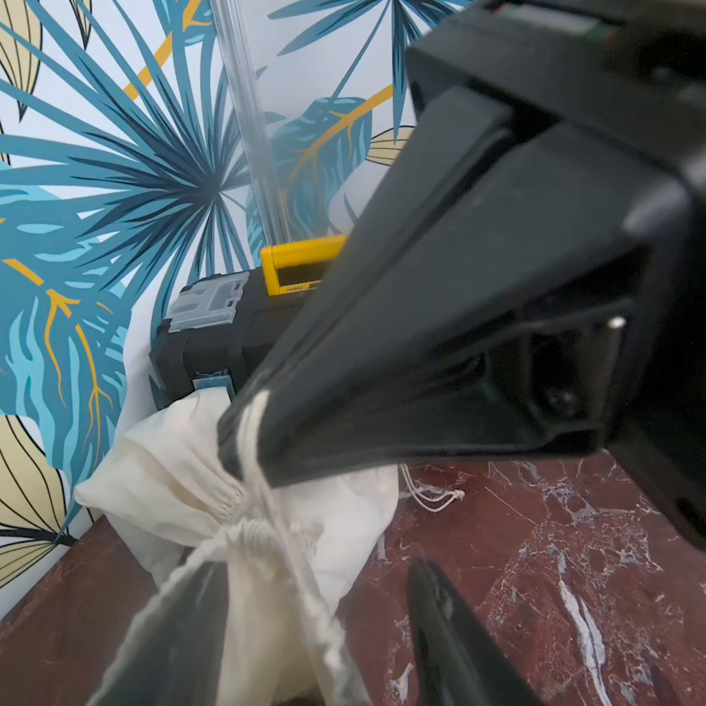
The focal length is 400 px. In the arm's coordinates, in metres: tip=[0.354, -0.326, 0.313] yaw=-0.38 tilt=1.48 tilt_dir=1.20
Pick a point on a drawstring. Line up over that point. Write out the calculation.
Drawstring: pixel (248, 426)
Spot straight below the gripper: (316, 575)
Gap right in the picture ~ -0.007 m
Gap up in the picture ~ 0.006 m
Picture right, in the arm's axes = (cos(yaw), sin(yaw)) = (cos(-0.38), sin(-0.38)) = (0.929, -0.371)
Picture up, in the arm's axes = (-sin(yaw), cos(yaw)) = (0.371, 0.929)
Move = gap right * picture right + gap up * picture up = -0.007 * (0.929, -0.371) + 0.006 * (0.371, 0.929) = (-0.004, 0.008) m
New position = tip + move = (0.354, -0.326) + (-0.004, 0.008) = (0.350, -0.318) m
Length of the move = sqrt((-0.004)**2 + 0.008**2) = 0.009 m
Lined up before moving (within 0.02 m)? 0.009 < 0.02, so yes
